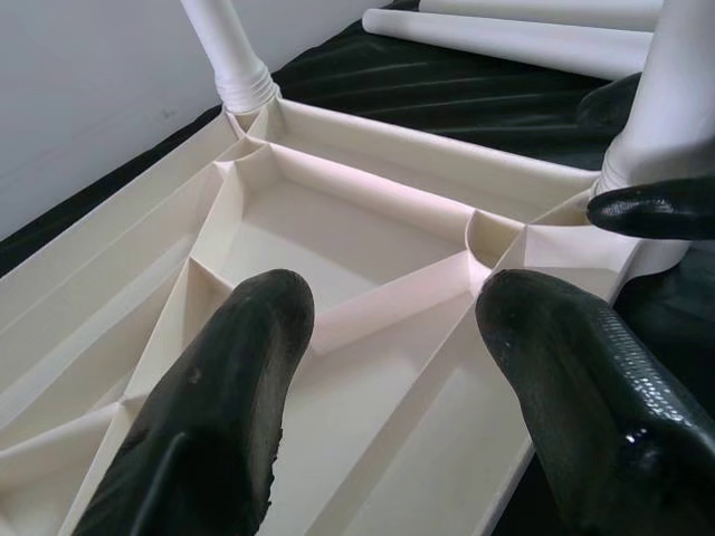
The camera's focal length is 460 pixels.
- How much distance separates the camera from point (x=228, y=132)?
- 39.6 centimetres
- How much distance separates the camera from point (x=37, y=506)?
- 21.2 centimetres
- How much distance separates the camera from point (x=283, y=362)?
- 7.7 centimetres
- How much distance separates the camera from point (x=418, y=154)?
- 31.0 centimetres
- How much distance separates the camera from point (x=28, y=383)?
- 28.2 centimetres
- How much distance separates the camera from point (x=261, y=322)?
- 7.3 centimetres
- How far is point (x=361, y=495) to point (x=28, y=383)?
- 23.5 centimetres
